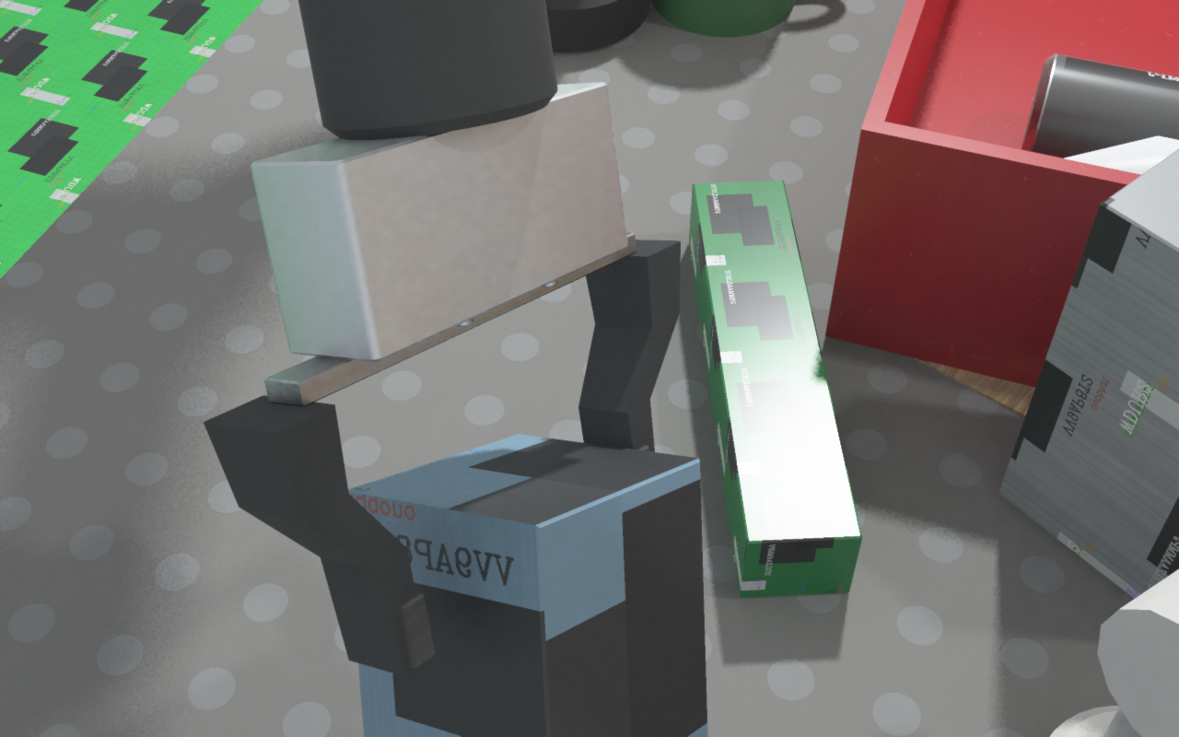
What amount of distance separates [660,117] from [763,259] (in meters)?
0.162

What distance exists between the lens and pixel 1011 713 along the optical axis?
0.517 meters

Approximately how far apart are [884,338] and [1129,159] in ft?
0.441

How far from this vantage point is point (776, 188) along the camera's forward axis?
2.154 feet

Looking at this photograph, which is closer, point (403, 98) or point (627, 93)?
point (403, 98)

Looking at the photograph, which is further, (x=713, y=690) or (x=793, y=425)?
(x=793, y=425)

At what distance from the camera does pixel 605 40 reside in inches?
31.09

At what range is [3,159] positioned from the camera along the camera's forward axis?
6.405ft

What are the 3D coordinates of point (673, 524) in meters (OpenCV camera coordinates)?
(0.023, 0.043, 0.381)

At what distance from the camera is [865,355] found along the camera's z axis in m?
0.638

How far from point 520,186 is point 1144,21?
1.929ft

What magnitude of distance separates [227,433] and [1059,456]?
1.157 ft

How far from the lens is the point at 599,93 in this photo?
37.0 cm

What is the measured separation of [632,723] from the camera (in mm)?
372

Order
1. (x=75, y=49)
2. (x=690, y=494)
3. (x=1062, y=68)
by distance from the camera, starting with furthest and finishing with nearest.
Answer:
(x=75, y=49) → (x=1062, y=68) → (x=690, y=494)

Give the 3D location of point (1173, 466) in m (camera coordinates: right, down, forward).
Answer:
(0.207, 0.035, 0.496)

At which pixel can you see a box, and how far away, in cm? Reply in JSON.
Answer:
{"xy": [770, 396], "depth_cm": 57.0}

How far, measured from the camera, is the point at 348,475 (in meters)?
0.593
